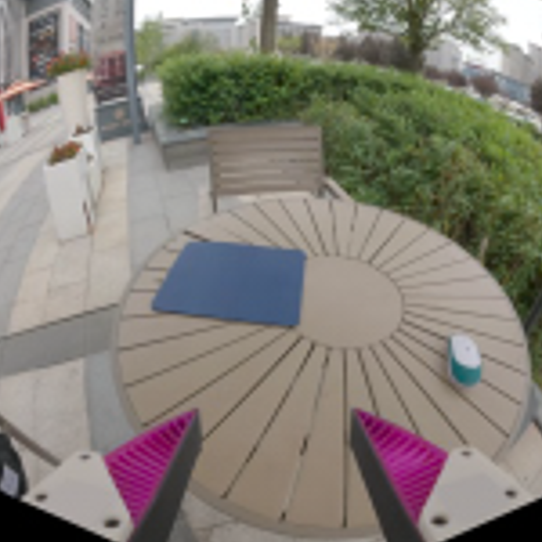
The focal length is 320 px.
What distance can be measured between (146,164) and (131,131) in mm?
1679

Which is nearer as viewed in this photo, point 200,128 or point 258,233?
point 258,233

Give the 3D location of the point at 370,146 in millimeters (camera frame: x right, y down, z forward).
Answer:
(817, -1054, 2410)

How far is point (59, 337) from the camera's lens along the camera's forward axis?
135.1 cm

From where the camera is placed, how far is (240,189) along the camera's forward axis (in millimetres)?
1257

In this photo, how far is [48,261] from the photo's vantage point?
1.837 m

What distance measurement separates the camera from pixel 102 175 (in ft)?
10.177

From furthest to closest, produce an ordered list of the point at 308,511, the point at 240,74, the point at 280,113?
the point at 280,113
the point at 240,74
the point at 308,511

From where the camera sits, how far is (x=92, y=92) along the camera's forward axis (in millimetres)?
3867

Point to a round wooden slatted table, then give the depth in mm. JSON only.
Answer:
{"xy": [327, 363], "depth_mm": 453}

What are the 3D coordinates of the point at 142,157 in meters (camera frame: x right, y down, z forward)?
(-1.574, -1.423, 3.496)

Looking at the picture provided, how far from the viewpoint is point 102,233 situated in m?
2.101

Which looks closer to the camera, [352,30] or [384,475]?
[384,475]

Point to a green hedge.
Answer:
(489, 164)

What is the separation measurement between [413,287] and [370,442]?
533 mm

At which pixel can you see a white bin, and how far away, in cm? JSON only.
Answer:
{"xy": [70, 186], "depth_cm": 188.6}

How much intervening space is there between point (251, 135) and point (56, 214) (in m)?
1.672

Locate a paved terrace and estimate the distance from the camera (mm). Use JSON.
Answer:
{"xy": [19, 254], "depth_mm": 1915}

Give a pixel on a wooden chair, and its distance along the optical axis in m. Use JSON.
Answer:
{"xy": [269, 160], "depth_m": 1.245}

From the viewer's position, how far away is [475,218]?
1.706m

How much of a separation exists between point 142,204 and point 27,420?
1912 millimetres

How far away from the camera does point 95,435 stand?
3.209 feet

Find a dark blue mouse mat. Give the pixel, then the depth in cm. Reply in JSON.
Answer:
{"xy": [233, 283], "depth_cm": 57.4}
